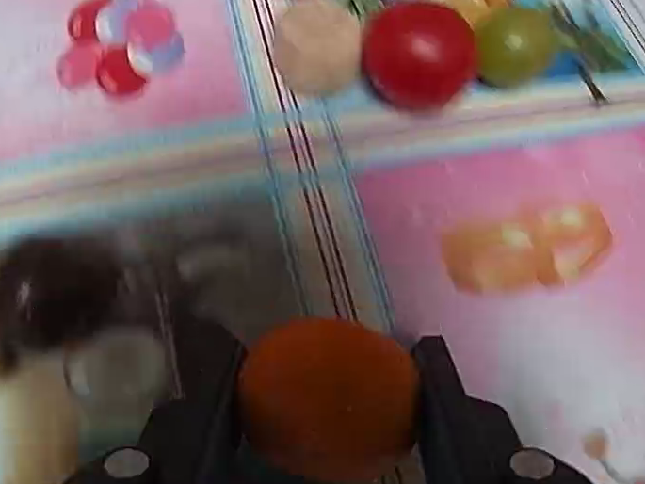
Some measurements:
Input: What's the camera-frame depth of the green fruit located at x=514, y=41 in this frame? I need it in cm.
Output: ~15.5 centimeters.
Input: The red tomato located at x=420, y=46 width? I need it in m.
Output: ~0.030 meters.
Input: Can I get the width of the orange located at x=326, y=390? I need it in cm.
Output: ~3.1 centimeters.
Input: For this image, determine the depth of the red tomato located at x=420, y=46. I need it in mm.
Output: ~141 millimeters.
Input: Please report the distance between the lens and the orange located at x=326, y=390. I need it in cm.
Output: ~9.2 centimeters.
